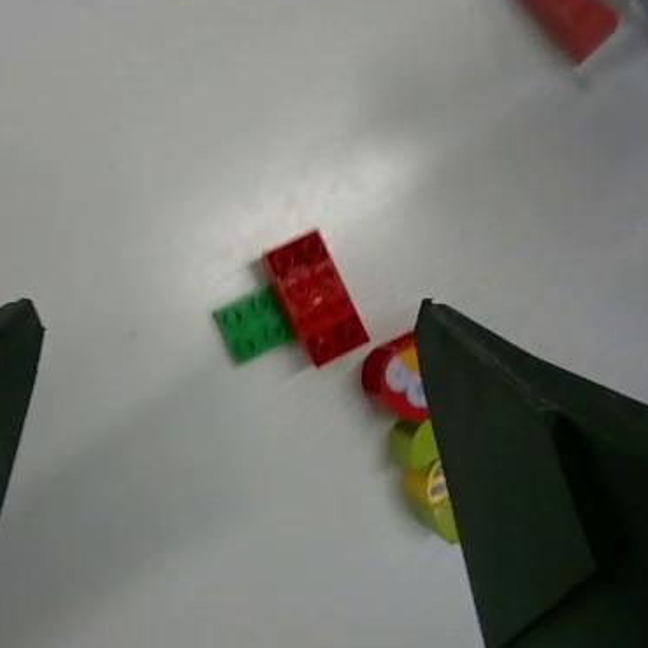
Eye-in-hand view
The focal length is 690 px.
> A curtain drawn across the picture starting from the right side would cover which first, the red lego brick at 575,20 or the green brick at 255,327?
The red lego brick
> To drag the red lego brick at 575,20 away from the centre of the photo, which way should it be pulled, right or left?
Right
